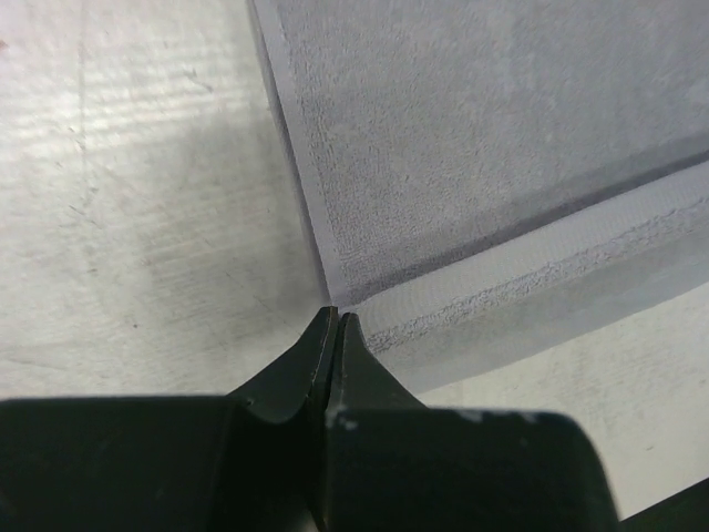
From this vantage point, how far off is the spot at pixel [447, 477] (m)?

0.030m.

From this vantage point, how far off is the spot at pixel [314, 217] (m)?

0.180m.

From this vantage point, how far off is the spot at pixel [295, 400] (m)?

0.075m.

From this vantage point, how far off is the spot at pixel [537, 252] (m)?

0.191m.

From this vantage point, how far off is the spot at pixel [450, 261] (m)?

0.197m.

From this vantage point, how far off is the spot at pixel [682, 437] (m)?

0.307m.

